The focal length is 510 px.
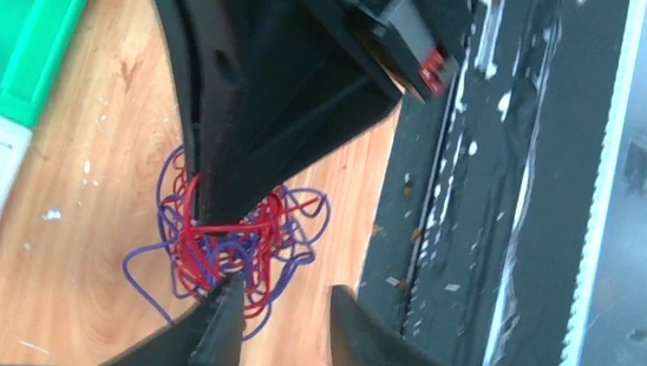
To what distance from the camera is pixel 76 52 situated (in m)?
0.374

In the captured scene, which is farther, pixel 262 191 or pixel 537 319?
pixel 537 319

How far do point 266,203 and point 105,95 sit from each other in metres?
0.240

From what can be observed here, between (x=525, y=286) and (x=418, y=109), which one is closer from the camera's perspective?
(x=525, y=286)

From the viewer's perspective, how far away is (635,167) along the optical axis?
40.2 centimetres

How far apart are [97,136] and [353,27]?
11.63 inches

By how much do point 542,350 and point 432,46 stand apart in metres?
0.306

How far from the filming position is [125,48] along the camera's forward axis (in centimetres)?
37.8

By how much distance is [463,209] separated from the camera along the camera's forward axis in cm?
38.5

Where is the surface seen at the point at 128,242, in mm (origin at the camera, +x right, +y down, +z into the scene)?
(-140, 43, 353)

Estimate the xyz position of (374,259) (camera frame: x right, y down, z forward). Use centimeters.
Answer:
(3.8, 5.8, 38.3)

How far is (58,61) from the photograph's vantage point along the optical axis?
0.344 metres

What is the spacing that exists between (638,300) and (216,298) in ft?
1.226

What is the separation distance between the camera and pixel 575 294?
379 millimetres

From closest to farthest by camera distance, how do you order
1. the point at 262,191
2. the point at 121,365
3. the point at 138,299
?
1. the point at 121,365
2. the point at 262,191
3. the point at 138,299

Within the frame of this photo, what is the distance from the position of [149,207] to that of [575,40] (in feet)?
1.139

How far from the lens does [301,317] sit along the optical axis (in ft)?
1.174

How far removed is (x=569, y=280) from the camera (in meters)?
0.380

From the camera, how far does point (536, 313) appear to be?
0.373 metres

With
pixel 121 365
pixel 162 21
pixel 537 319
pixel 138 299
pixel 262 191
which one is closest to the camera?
pixel 121 365

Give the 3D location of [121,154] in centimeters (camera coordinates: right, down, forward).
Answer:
(-14.8, -2.1, 36.4)

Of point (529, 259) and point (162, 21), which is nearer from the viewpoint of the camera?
point (162, 21)

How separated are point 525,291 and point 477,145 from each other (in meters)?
0.113
